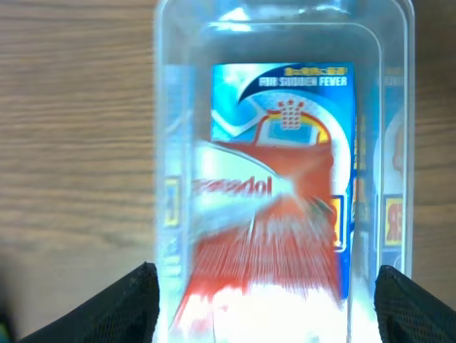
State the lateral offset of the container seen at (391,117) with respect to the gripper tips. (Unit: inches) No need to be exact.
4 inches right, roughly.

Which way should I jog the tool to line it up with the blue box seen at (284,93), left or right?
I'd say right.

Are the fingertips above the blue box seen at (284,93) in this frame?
No.

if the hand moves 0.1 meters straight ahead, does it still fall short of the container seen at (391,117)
yes

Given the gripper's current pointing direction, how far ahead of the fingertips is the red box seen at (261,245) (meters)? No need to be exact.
The red box seen at (261,245): 0.11 meters.

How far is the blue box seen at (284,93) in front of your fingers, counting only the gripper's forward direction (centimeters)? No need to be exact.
Around 15 centimeters forward.

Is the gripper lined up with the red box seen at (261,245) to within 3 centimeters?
no

